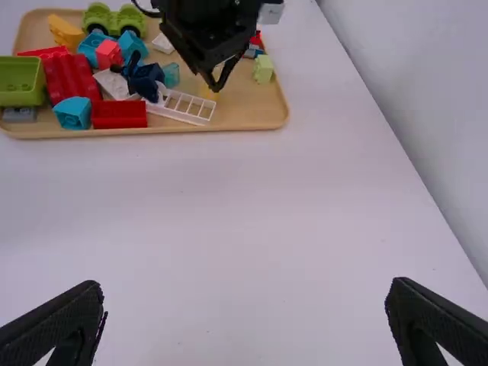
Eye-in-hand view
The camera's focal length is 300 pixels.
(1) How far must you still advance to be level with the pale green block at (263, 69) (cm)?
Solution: 42.6 centimeters
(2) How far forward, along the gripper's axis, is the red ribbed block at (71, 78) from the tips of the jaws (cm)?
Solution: 33.2 centimeters
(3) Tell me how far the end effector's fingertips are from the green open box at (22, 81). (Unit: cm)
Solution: 42.1 centimeters
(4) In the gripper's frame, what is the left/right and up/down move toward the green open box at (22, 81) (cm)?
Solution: 27.8 centimeters left, 3.0 centimeters up
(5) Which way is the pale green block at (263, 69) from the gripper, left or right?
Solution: right
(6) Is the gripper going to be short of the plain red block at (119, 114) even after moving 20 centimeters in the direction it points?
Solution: yep
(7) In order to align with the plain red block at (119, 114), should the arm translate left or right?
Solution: left
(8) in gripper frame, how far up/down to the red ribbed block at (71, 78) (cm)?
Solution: 3.1 centimeters up
